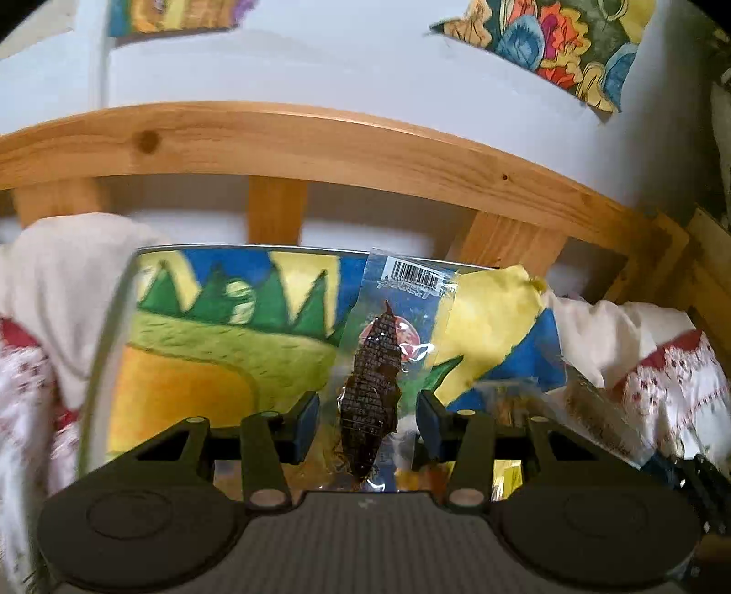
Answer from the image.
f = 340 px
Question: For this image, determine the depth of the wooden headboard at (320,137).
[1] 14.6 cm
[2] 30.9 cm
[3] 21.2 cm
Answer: [3]

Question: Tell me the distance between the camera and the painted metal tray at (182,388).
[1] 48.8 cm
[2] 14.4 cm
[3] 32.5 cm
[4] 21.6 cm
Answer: [4]

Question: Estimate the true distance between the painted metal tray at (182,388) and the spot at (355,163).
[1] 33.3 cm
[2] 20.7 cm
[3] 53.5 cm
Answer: [2]

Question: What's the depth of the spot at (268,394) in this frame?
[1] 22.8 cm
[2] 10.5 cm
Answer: [1]

